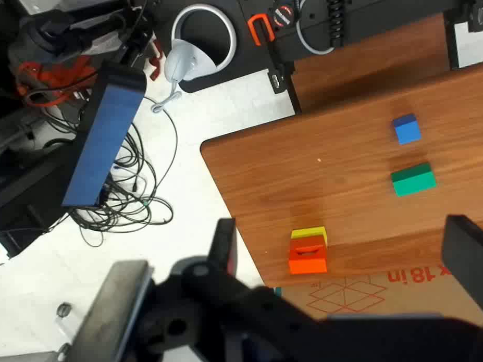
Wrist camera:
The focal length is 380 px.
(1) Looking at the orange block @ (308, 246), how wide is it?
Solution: 6.6 centimetres.
